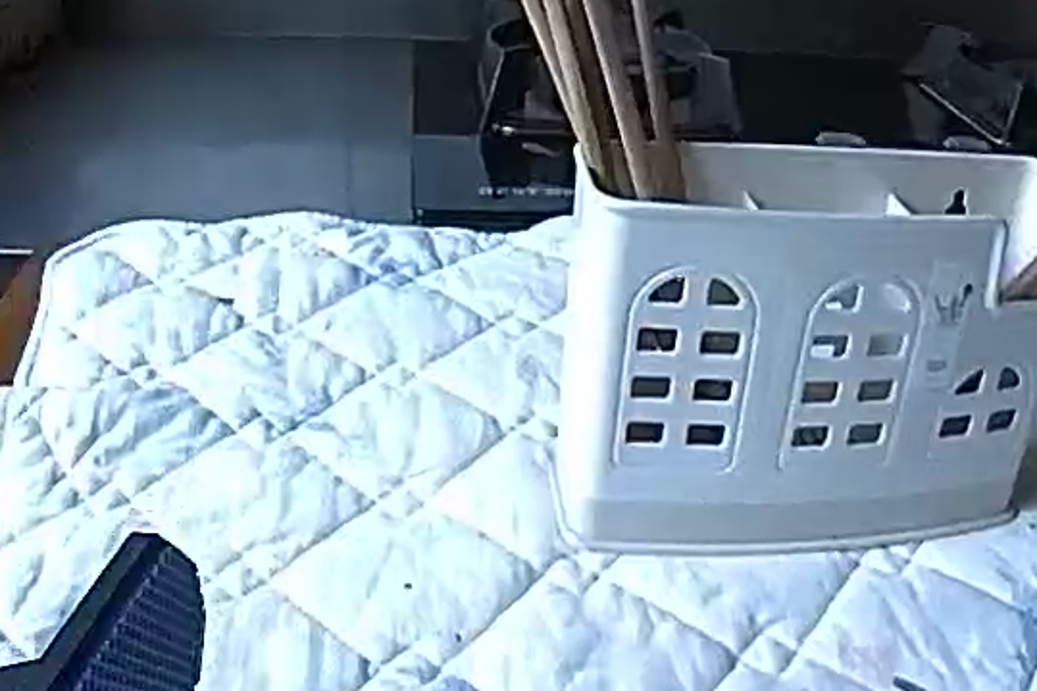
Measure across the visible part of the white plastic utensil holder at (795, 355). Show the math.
True span ≈ 15.5 cm
Edges: (805, 547), (821, 147)
Apparent span = √((821 − 805)² + (547 − 147)²) = 400 px
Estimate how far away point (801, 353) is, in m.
0.411
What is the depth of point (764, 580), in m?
0.424
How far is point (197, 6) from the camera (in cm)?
110.1
